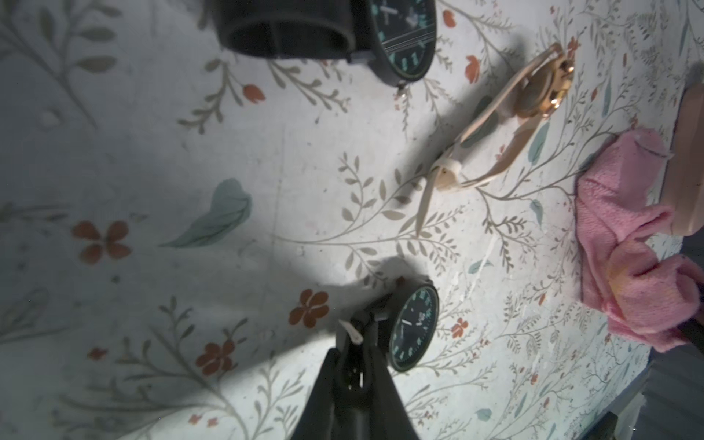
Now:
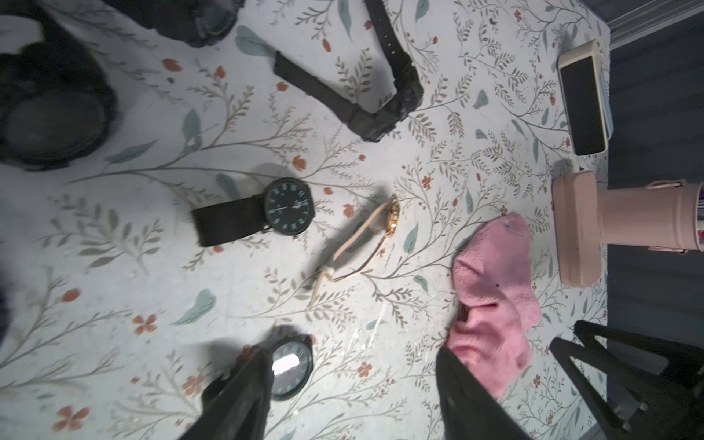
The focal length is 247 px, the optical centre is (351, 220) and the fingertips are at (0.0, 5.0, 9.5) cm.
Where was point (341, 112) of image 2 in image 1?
out of view
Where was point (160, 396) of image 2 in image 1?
[155, 379]
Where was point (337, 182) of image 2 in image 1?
[464, 5]
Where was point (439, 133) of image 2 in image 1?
out of view
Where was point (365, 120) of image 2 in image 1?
out of view
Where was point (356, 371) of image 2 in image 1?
[450, 330]
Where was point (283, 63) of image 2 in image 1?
out of view
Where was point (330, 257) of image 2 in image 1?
[450, 146]
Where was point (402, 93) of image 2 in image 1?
out of view
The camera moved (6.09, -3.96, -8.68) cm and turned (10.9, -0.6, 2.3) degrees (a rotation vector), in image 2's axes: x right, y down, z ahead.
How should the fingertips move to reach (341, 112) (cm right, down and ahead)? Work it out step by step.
Match in image 1: out of view, so can't triangulate
Estimated depth ≈ 19.5 cm
Right of the camera ≈ -0.8 cm
Down from the camera ≈ -7.9 cm
Offset = (right, down, depth) - fingertips = (-0.8, -7.9, 19.5) - (0.0, 5.0, 9.5) = (-0.8, -12.9, 10.0) cm
If I closed now, would that point be between the fingertips? no
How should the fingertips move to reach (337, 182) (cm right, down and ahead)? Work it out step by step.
Match in image 1: (464, 5)
Lens distortion: small
Without the rotation = (464, 5) rotated by (-10.9, 0.6, -2.3) degrees = (445, 72)
Shift in y = 72 - 182 = -110 px
Pixels from centre = 72 - 220 = -148 px
Depth = (focal length * move down - pixels from centre * move ahead) / shift = (247 * (-3.96) - (-148) * (-8.68)) / (-110) = (-978.12 - 1284.64) / (-110) = -2262.76 / (-110) = 20.6 cm
Right of the camera ≈ -1.1 cm
Down from the camera ≈ -2.9 cm
Offset = (right, down, depth) - fingertips = (-1.1, -2.9, 20.6) - (0.0, 5.0, 9.5) = (-1.1, -7.9, 11.1) cm
If I closed now, would that point be between the fingertips? no
